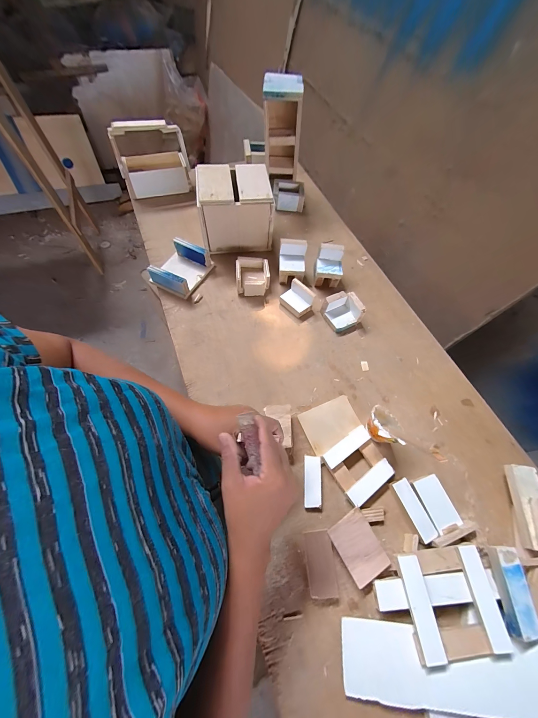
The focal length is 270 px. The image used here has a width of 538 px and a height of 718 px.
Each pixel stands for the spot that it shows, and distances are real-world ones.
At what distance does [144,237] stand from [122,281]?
3.442 ft

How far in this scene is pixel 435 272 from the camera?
2.445 feet

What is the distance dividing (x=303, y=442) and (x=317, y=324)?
0.832ft

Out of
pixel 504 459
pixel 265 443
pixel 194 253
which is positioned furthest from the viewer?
pixel 194 253

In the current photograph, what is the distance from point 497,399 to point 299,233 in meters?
0.76

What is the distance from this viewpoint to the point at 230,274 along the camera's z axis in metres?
0.62

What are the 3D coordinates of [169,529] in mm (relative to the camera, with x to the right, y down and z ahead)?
(-84, 144, 229)

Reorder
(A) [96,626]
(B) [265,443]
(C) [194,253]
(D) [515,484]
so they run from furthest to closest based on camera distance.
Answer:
(C) [194,253] → (D) [515,484] → (B) [265,443] → (A) [96,626]

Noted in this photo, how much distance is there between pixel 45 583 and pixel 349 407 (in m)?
0.43

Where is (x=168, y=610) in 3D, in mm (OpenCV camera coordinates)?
(-72, 182, 197)

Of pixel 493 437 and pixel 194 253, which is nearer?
pixel 493 437

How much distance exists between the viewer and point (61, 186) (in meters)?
1.52

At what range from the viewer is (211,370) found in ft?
1.71

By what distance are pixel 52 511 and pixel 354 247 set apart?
0.73 meters

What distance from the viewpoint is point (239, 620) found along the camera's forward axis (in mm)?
268

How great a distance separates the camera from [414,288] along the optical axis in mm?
806

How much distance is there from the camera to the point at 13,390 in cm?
19.2

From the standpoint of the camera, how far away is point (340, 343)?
55.9 cm

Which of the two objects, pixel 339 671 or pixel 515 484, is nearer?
pixel 339 671

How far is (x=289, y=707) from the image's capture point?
32.6cm

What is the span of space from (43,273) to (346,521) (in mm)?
1882

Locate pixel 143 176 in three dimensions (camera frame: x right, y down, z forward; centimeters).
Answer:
(-32.0, -47.1, 68.7)

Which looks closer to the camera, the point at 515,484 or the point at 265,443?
the point at 265,443
